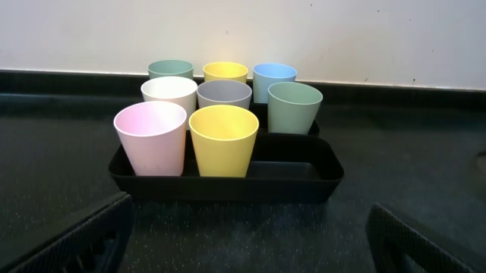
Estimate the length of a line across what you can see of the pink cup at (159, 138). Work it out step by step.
Actual size ≈ 6.6 cm
Edge pixels: (119, 138), (184, 138)
Size in the image = 184 − 119 = 65 px
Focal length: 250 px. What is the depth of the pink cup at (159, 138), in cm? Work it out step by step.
Distance = focal length × actual size ÷ size in the image = 250 × 6.6 ÷ 65 = 25.4 cm
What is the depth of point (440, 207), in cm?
29.3
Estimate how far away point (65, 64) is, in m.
0.470
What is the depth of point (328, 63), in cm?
46.4
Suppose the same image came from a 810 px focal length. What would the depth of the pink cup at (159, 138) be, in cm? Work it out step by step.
Distance = focal length × actual size ÷ size in the image = 810 × 6.6 ÷ 65 = 82.2 cm
